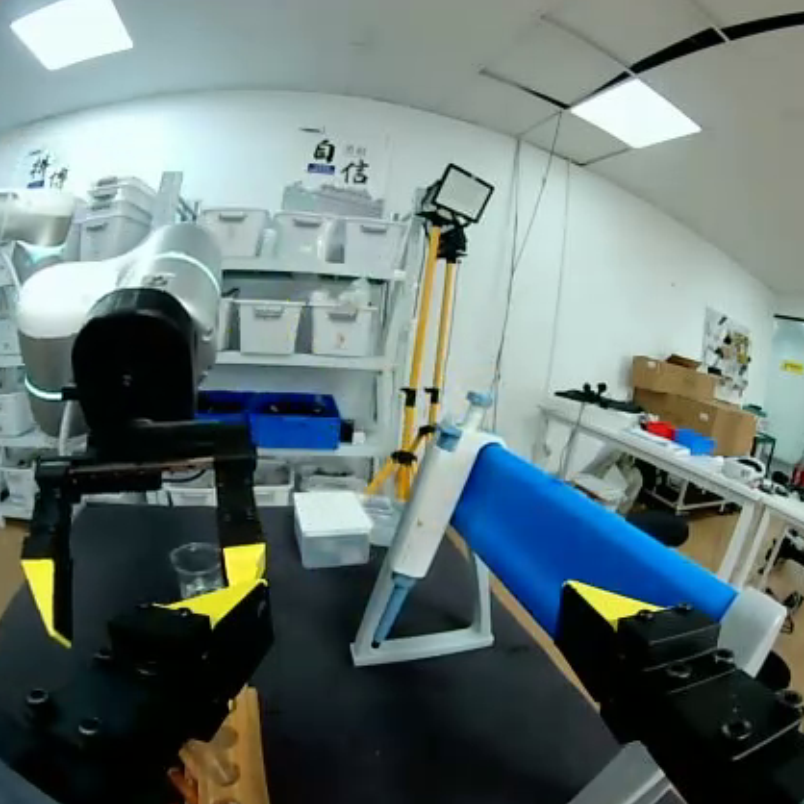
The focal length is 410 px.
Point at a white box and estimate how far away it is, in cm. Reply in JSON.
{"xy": [329, 518], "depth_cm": 58.2}
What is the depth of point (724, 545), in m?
2.27
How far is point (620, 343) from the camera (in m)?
2.93
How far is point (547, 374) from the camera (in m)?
2.79
